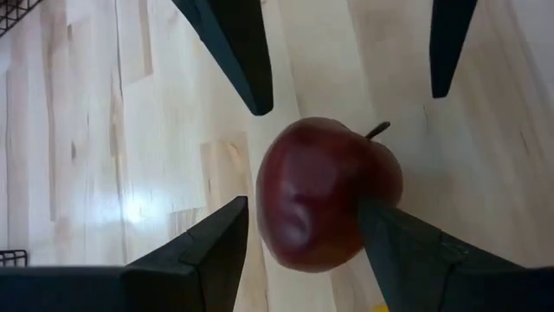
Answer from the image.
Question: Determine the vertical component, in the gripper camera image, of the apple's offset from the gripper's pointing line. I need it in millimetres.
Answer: Up: 3 millimetres

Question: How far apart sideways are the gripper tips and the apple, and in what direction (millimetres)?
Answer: Right: 10 millimetres

